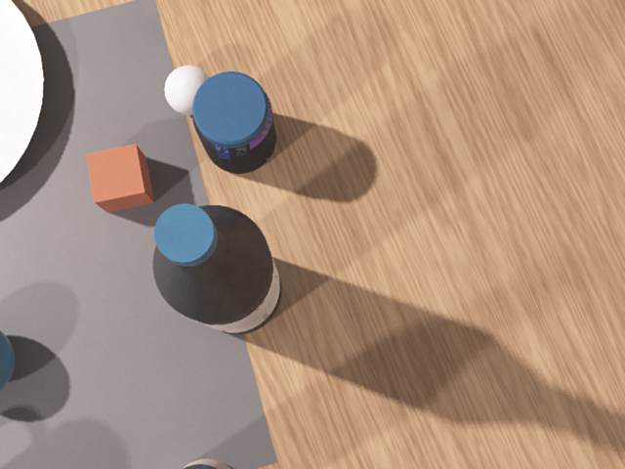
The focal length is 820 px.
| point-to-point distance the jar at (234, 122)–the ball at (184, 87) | 85mm |
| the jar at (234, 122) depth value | 637mm |
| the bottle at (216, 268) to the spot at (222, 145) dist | 201mm |
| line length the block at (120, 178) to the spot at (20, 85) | 137mm |
